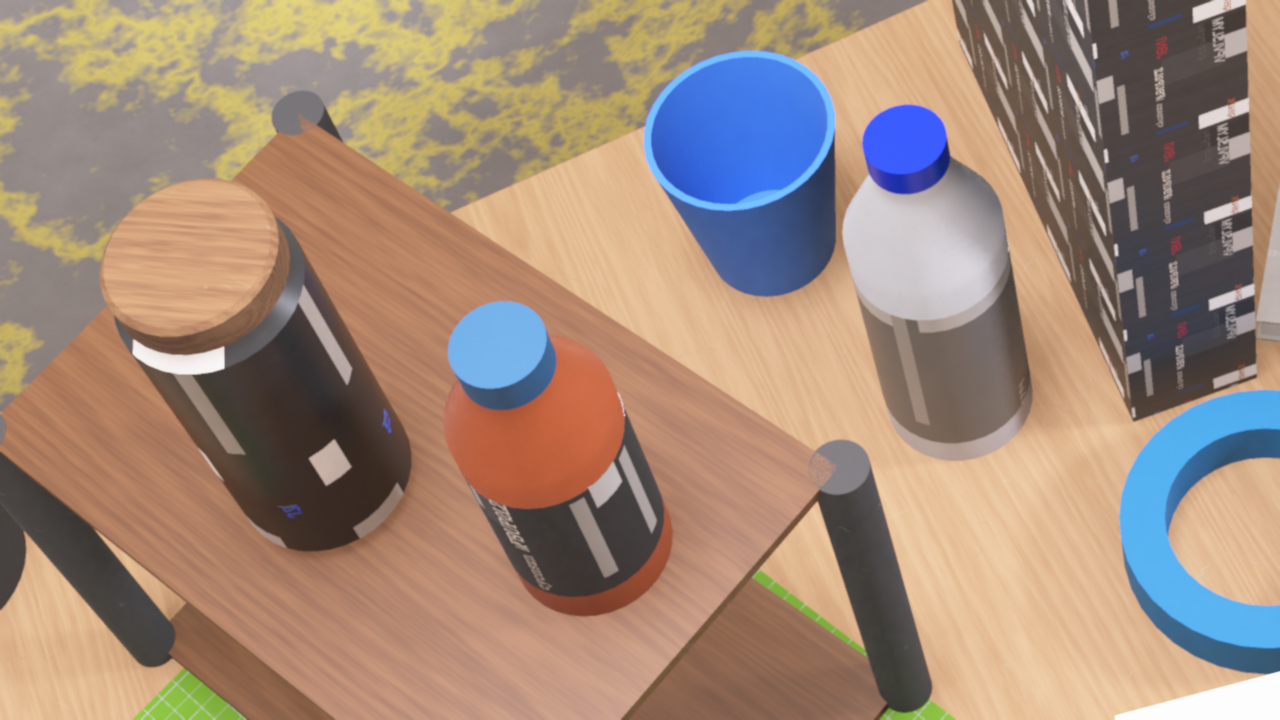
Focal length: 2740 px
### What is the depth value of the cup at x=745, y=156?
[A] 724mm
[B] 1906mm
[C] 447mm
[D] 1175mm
D

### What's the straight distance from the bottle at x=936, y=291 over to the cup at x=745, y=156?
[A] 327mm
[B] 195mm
B

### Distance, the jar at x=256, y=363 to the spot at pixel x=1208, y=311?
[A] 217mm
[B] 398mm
B

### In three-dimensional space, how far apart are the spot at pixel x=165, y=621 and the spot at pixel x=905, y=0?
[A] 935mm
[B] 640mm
B

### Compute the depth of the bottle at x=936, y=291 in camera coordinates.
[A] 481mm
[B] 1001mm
B

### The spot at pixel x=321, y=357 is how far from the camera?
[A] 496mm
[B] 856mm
B

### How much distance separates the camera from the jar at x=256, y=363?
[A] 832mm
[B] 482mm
A

